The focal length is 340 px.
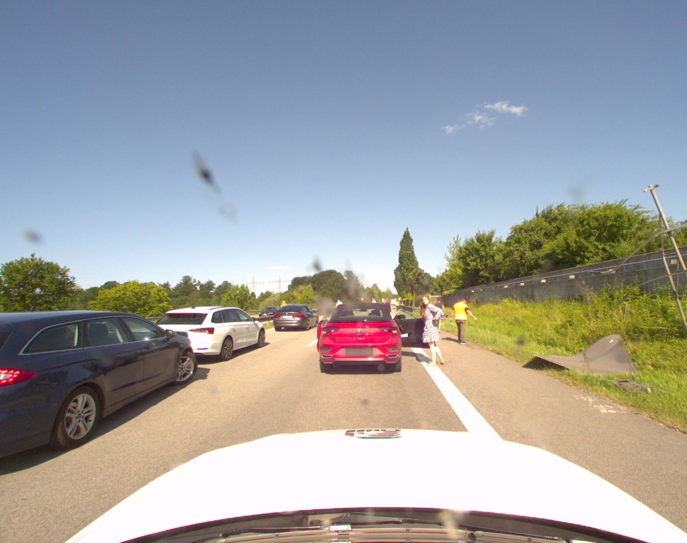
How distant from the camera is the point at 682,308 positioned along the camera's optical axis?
797cm

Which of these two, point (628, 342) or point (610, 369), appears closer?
point (610, 369)

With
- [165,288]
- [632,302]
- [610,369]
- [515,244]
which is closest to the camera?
[610,369]

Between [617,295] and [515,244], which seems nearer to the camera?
[617,295]

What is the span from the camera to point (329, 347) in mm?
6901

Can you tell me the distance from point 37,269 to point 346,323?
38025 millimetres

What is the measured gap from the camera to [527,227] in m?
20.8

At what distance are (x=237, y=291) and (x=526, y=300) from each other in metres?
64.1

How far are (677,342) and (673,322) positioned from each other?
0.92m

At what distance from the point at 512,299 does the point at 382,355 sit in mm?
16025

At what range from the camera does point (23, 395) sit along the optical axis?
3.29 m

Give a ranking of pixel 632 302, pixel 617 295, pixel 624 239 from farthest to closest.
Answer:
pixel 624 239, pixel 617 295, pixel 632 302

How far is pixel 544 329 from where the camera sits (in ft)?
39.9

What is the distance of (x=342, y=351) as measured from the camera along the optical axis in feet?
22.4

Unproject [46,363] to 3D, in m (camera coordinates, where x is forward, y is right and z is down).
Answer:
(3.55, -2.92, 0.92)

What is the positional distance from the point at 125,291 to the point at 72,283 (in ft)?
26.0

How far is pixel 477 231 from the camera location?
30339 mm

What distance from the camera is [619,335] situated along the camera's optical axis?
29.8ft

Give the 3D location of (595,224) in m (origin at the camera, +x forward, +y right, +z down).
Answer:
(14.45, 11.19, -2.05)

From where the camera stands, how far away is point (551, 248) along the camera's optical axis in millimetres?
17477

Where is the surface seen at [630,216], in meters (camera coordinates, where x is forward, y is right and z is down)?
(14.15, 12.53, -2.37)

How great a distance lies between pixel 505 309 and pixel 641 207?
795 centimetres

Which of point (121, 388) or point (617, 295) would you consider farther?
point (617, 295)
